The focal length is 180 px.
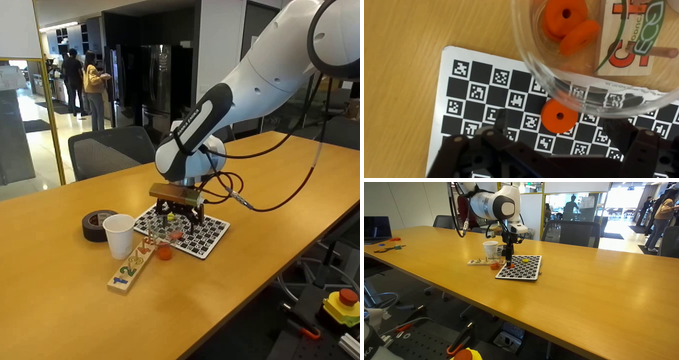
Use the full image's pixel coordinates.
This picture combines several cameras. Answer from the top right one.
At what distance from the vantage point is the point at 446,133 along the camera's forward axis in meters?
0.19

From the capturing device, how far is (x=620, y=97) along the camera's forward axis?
0.19m

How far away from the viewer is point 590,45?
0.18 metres

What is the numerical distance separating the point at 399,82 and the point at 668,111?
282mm

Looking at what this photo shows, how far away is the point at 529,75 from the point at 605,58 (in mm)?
74

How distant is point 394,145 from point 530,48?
0.18m

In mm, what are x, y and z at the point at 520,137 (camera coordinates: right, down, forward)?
(-2, 50, 191)

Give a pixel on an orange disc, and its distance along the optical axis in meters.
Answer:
[558,116], 0.183 meters

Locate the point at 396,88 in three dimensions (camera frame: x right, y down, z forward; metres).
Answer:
(-0.130, -0.002, 0.187)

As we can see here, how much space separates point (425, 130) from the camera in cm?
20.0

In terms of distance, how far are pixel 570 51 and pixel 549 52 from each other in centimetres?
2.7

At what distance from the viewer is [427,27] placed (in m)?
0.17

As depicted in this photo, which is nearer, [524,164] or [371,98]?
[524,164]

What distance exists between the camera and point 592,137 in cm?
19.4

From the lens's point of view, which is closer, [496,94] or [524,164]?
[524,164]

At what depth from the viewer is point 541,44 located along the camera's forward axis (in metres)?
0.18

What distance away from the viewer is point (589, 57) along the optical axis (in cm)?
17.9

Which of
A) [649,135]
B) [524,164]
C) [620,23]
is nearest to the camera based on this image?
[524,164]
